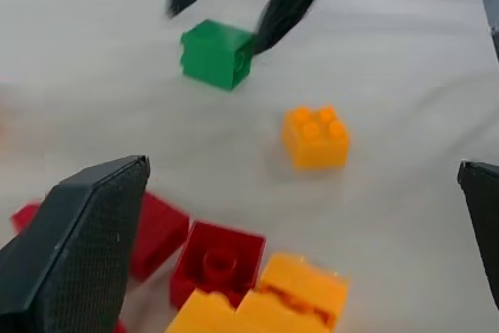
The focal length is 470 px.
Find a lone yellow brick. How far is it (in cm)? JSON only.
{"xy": [315, 135], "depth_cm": 25.9}
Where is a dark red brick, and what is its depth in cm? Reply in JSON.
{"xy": [215, 262], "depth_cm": 18.8}
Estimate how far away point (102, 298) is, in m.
0.075
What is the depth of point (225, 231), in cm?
19.4
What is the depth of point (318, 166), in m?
0.271
